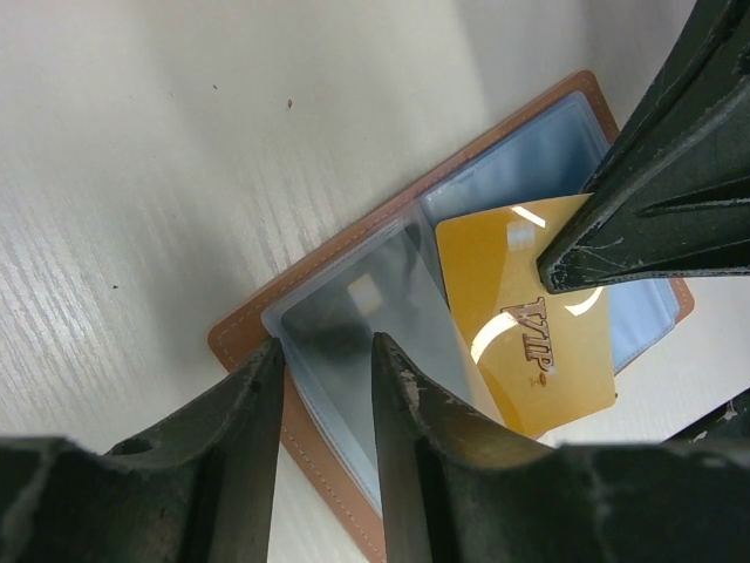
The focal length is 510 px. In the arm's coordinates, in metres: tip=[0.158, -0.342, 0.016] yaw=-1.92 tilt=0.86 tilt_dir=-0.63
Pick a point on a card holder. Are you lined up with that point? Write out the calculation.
Card holder: pixel (319, 299)
Spot straight below the gripper: (318, 342)
Error right in the image ≈ 0.001 m
Error up in the image ≈ 0.013 m
Image right, in the arm's axes = (cos(yaw), sin(yaw)) = (cos(-1.92), sin(-1.92)) = (-0.342, -0.940)
Image up, in the arm's axes = (-sin(yaw), cos(yaw)) = (0.940, -0.342)
Move = error right · image right + error up · image up = 0.001 · (-0.342, -0.940) + 0.013 · (0.940, -0.342) = (0.012, -0.005) m
Goal = tip + move = (0.158, -0.342) + (0.012, -0.005) = (0.170, -0.347) m
Length of the move = √(0.012² + (-0.005)²) = 0.013 m
Lined up (within 0.02 m)? 0.013 < 0.02, so yes
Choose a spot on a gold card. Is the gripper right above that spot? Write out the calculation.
Gold card: pixel (537, 334)
Spot straight below the gripper: (318, 342)
Error right in the image ≈ 0.074 m
Error up in the image ≈ -0.001 m
Image right, in the arm's axes = (cos(yaw), sin(yaw)) = (cos(-1.92), sin(-1.92)) = (-0.342, -0.940)
Image up, in the arm's axes = (-sin(yaw), cos(yaw)) = (0.940, -0.342)
Move = error right · image right + error up · image up = 0.074 · (-0.342, -0.940) + (-0.001) · (0.940, -0.342) = (-0.026, -0.069) m
Goal = tip + move = (0.158, -0.342) + (-0.026, -0.069) = (0.132, -0.411) m
Length of the move = √((-0.026)² + (-0.069)²) = 0.074 m
Lined up (within 0.02 m)? 0.074 ≥ 0.02, so no
